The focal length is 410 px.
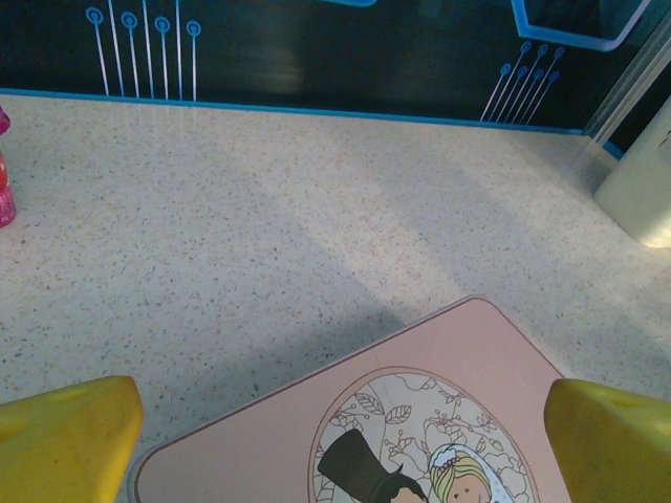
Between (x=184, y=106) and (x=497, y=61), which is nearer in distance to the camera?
(x=184, y=106)

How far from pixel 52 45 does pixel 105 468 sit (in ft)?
1.904

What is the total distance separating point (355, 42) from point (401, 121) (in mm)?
146

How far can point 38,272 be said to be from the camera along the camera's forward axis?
1.058ft

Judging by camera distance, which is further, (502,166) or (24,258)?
(502,166)

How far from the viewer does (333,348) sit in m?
0.335

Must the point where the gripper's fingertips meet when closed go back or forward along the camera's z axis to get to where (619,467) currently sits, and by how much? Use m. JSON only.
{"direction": "back", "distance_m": 0.023}

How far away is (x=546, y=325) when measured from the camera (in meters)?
0.408

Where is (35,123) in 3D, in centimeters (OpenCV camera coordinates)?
(-33.5, -14.3, 45.1)

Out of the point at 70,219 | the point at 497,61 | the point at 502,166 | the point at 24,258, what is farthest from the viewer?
the point at 497,61

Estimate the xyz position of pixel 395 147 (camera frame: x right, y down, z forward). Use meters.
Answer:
(0.087, -0.150, 0.590)

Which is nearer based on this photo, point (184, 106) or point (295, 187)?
point (295, 187)

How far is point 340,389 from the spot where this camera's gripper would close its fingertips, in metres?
0.131

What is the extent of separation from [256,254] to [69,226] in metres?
0.167

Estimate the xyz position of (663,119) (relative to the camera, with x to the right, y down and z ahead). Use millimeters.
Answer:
(419, -167, 516)

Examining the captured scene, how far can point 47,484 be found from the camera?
0.218 feet

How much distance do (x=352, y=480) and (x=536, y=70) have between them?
75.2 cm

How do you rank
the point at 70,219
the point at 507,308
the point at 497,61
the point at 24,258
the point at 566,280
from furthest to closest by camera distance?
the point at 497,61, the point at 566,280, the point at 507,308, the point at 70,219, the point at 24,258

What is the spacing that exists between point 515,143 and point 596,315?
1.198ft

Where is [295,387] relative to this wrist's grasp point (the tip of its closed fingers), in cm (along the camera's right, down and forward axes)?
(-2.2, 3.7, 12.1)

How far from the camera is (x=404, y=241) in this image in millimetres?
448

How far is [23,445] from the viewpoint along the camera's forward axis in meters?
0.063

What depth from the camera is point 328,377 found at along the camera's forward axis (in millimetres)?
222

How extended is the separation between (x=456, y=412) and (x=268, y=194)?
309 mm

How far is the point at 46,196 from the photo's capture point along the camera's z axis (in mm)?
380

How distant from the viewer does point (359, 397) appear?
0.217 meters

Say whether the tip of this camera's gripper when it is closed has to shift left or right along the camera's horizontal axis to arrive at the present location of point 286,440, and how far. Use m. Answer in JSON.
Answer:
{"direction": "left", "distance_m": 0.024}
